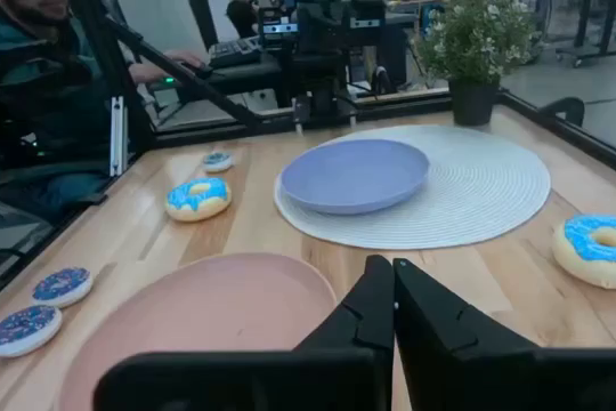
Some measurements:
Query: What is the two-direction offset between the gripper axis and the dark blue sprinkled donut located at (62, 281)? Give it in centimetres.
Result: Left: 30.3 cm, then down: 14.0 cm.
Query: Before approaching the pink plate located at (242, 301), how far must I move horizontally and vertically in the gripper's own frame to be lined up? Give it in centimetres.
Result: Left: 11.1 cm, then down: 13.6 cm.
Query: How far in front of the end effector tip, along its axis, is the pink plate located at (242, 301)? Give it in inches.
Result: 7.1 in.
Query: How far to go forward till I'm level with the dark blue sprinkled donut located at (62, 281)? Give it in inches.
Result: 8.7 in.
